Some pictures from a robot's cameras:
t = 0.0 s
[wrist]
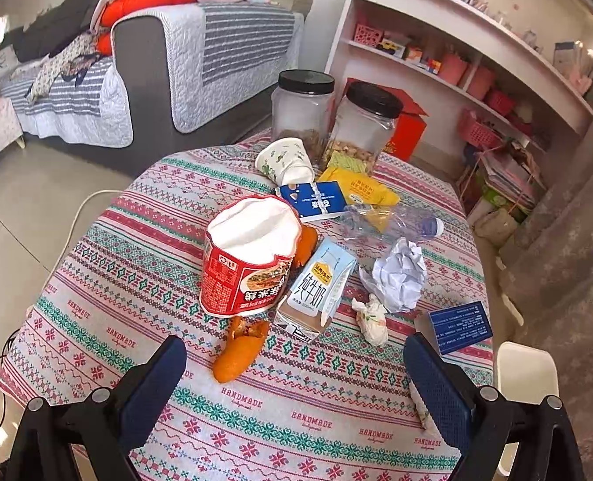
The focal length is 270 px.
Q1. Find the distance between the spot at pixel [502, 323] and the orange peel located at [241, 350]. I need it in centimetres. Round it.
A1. The estimated distance from the orange peel located at [241, 350] to the spot at pixel [502, 323] is 85 centimetres.

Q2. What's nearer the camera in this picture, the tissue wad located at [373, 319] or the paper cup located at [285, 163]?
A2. For the tissue wad located at [373, 319] versus the paper cup located at [285, 163], closer to the camera is the tissue wad.

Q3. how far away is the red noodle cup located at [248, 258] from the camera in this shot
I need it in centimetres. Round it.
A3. The range from the camera to the red noodle cup located at [248, 258] is 22 centimetres.

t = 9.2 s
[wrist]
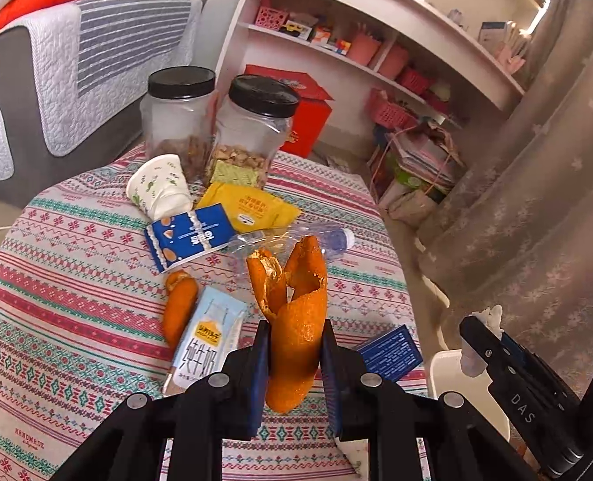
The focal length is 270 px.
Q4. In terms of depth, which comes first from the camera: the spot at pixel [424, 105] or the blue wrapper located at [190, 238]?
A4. Of the spot at pixel [424, 105] and the blue wrapper located at [190, 238], the lower depth value goes to the blue wrapper located at [190, 238].

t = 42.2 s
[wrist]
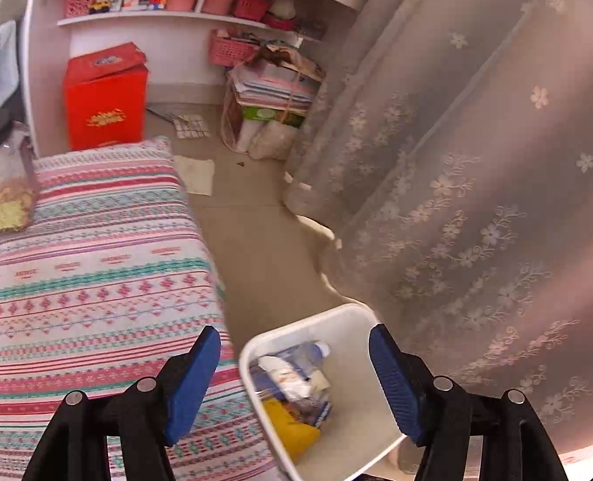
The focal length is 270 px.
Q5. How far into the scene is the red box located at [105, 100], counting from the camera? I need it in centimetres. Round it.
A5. Relative to the camera, the red box located at [105, 100] sits at a depth of 54 centimetres.

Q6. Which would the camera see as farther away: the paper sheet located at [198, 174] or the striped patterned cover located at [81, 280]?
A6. As for the paper sheet located at [198, 174] and the striped patterned cover located at [81, 280], the farther away is the paper sheet.

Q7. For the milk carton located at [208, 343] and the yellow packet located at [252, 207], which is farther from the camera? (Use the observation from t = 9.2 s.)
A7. Of the milk carton located at [208, 343] and the yellow packet located at [252, 207], the one with the larger depth is the yellow packet.

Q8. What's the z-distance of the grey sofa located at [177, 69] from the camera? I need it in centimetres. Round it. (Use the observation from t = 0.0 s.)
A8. The camera depth at the grey sofa located at [177, 69] is 43 centimetres.

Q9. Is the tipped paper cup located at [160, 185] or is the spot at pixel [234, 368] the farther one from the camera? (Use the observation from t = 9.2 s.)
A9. Comparing the spot at pixel [234, 368] and the tipped paper cup located at [160, 185], the more distant object is the tipped paper cup located at [160, 185].

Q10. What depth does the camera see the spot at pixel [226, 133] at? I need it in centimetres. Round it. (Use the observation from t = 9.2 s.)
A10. The distance between the lens and the spot at pixel [226, 133] is 32 centimetres.

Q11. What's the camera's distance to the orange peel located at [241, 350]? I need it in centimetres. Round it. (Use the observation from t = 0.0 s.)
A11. Along the camera's viewing axis, the orange peel located at [241, 350] is 23 centimetres out.

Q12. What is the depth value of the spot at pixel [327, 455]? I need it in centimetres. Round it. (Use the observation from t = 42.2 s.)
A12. From where the picture was taken, the spot at pixel [327, 455] is about 32 centimetres away.

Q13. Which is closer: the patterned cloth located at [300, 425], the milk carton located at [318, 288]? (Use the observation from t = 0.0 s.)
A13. Between the patterned cloth located at [300, 425] and the milk carton located at [318, 288], the one more in the foreground is the patterned cloth.

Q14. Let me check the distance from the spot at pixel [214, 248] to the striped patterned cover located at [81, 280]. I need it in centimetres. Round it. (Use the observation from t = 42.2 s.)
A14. The distance of the spot at pixel [214, 248] from the striped patterned cover located at [81, 280] is about 42 centimetres.

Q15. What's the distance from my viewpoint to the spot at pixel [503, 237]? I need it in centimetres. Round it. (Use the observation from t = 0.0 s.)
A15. The range from the camera to the spot at pixel [503, 237] is 83 centimetres.

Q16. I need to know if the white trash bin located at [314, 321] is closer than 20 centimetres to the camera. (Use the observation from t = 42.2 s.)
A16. No

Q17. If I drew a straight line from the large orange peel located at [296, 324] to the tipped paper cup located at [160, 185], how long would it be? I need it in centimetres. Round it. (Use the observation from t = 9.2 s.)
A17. The tipped paper cup located at [160, 185] lies at a distance from the large orange peel located at [296, 324] of about 25 centimetres.

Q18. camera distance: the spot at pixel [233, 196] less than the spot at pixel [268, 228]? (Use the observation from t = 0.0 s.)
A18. No

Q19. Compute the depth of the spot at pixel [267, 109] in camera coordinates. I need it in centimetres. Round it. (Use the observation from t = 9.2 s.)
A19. The depth of the spot at pixel [267, 109] is 29 centimetres.

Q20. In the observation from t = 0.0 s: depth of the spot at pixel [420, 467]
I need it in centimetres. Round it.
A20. Seen from the camera, the spot at pixel [420, 467] lies at a depth of 19 centimetres.

